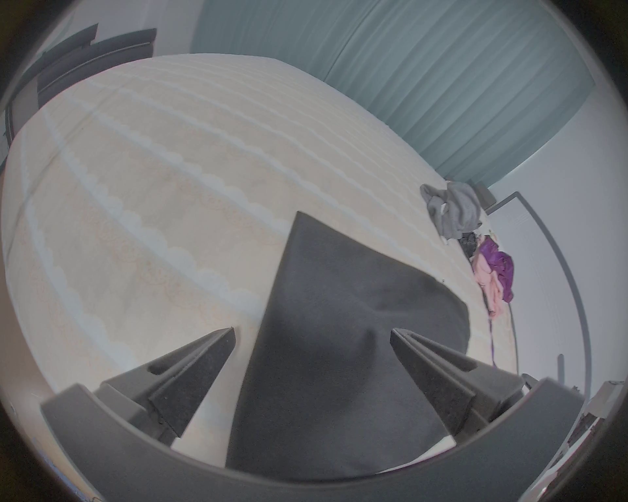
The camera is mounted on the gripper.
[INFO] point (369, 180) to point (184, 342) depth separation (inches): 8.2
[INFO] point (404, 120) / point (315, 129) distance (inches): 50.8
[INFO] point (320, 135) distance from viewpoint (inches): 11.5
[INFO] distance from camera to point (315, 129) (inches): 11.6
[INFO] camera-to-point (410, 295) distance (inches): 6.9
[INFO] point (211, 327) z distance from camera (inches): 3.7
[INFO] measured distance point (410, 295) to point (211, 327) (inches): 7.7
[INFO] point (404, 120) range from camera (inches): 40.3
